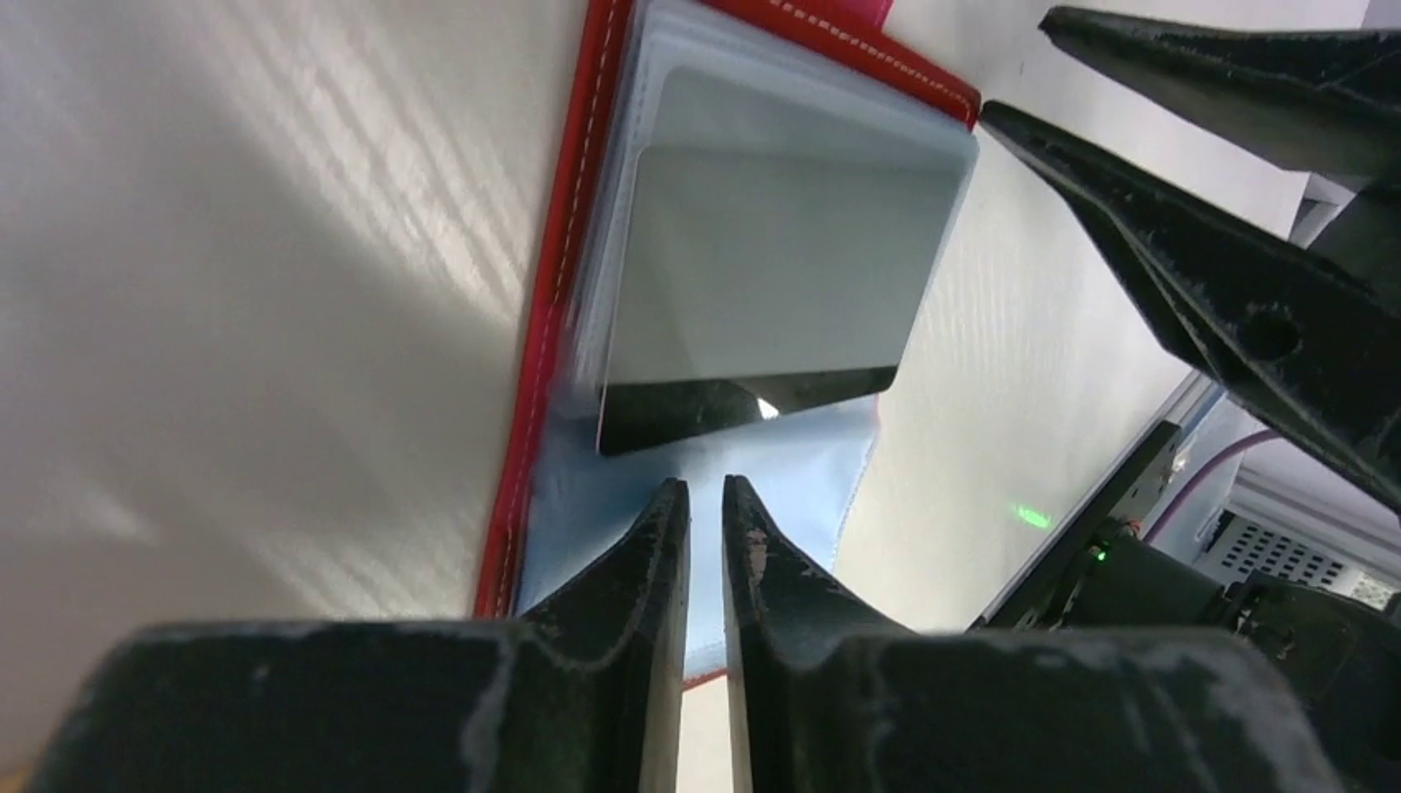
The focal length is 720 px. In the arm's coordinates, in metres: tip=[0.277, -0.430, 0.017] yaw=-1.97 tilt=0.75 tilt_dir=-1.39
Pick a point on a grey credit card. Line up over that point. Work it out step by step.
Grey credit card: pixel (762, 281)
Spot straight below the gripper: (674, 466)
Error right in the image ≈ 0.012 m
Error up in the image ≈ 0.043 m
Image right, in the arm's axes = (cos(yaw), sin(yaw)) = (cos(-1.97), sin(-1.97)) = (-0.389, -0.921)
Image up, in the arm's axes = (-sin(yaw), cos(yaw)) = (0.921, -0.389)
Move = error right × image right + error up × image up = 0.012 × (-0.389, -0.921) + 0.043 × (0.921, -0.389) = (0.035, -0.028) m
Goal = tip + move = (0.277, -0.430) + (0.035, -0.028) = (0.312, -0.458) m
Distance to move = √(0.035² + (-0.028)²) = 0.045 m
Lined up before moving (within 0.02 m)? 0.045 ≥ 0.02, so no
